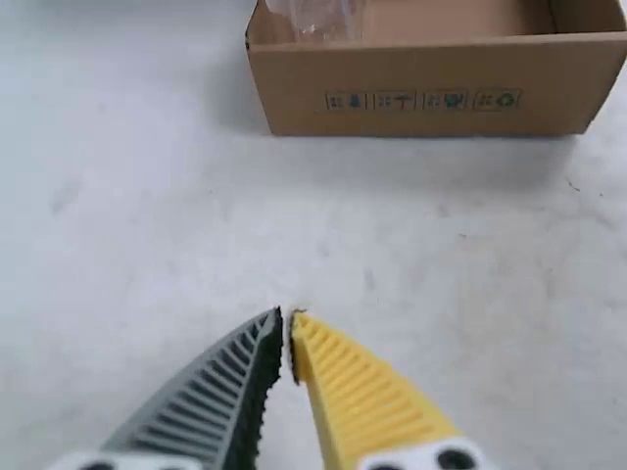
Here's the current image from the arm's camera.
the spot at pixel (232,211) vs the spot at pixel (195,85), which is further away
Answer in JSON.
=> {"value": "spot at pixel (195,85)"}
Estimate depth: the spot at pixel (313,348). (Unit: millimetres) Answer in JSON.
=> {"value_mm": 115}
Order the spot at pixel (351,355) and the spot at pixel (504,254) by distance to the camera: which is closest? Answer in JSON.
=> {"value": "spot at pixel (351,355)"}
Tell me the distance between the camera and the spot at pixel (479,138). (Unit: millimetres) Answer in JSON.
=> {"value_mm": 237}
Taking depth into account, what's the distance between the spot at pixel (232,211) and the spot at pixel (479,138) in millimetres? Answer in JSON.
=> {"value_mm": 137}
